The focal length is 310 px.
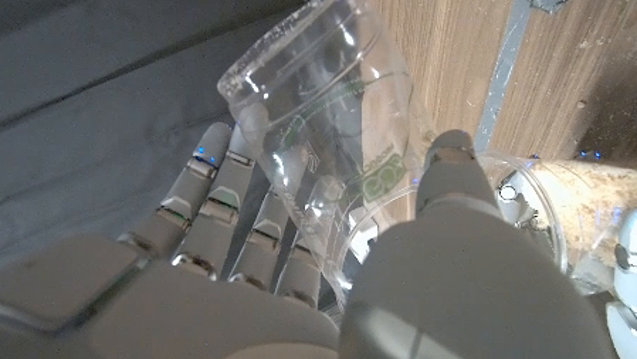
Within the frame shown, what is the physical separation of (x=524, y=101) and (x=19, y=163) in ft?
2.10

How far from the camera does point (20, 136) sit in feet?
1.31

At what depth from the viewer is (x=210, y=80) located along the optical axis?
0.48m

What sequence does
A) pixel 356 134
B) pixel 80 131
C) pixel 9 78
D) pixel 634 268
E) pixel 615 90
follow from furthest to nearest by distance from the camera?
pixel 80 131, pixel 9 78, pixel 615 90, pixel 634 268, pixel 356 134

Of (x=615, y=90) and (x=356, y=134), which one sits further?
(x=615, y=90)

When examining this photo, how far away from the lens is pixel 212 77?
0.48 m

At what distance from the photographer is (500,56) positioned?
1.133 ft

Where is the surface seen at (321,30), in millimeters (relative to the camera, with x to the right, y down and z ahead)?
(0, -45, 110)

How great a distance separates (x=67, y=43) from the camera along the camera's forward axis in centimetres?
37.8

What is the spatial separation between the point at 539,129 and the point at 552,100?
0.098 ft

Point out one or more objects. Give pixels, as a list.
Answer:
- sugar-filled cup [596,210]

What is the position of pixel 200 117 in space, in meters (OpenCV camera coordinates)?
(-0.194, -0.093, 0.502)

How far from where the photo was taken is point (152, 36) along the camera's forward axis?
0.42m

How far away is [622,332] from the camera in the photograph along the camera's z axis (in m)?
0.20

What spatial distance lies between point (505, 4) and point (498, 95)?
0.08 meters

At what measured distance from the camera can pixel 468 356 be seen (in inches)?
1.71

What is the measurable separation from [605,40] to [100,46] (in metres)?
0.51

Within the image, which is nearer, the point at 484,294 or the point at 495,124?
the point at 484,294
